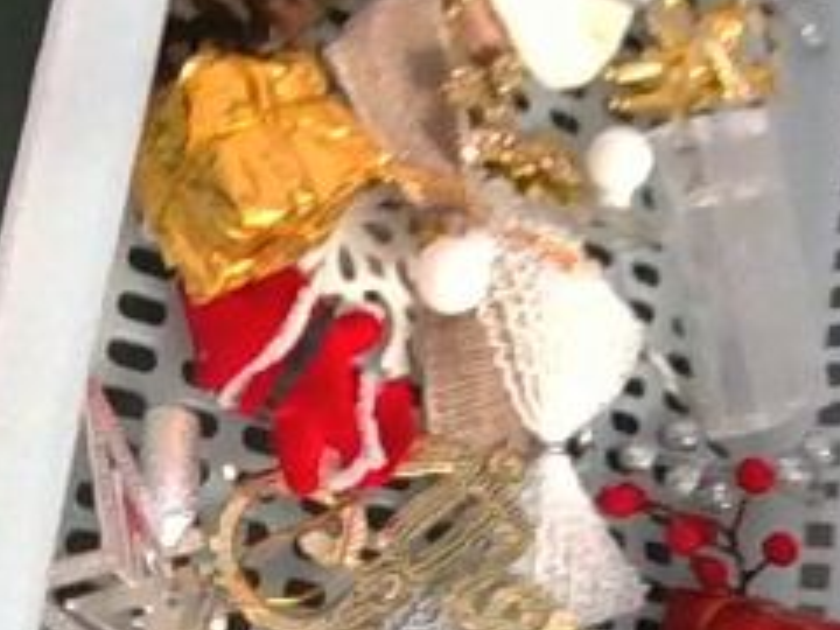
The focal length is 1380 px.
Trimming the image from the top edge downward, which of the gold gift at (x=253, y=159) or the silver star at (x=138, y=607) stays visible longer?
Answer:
The silver star
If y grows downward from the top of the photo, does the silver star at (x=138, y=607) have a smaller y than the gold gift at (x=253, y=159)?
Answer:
No
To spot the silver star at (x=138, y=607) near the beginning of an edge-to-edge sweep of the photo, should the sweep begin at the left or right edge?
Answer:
Left
